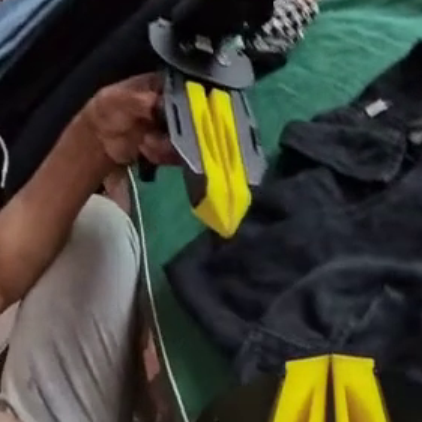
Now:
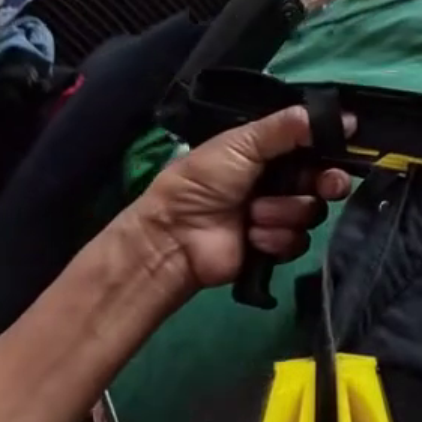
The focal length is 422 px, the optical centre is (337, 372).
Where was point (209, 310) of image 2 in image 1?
hidden
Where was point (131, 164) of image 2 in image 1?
hidden
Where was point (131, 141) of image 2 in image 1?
hidden
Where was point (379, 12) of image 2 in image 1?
out of view
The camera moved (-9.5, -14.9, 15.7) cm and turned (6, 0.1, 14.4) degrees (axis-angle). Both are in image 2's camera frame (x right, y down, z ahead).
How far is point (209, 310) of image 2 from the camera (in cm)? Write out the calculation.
In image 1: hidden, so can't triangulate
Depth by eye ≈ 41.2 cm
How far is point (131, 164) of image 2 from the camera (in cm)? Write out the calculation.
In image 1: hidden, so can't triangulate
Depth by eye ≈ 40.8 cm
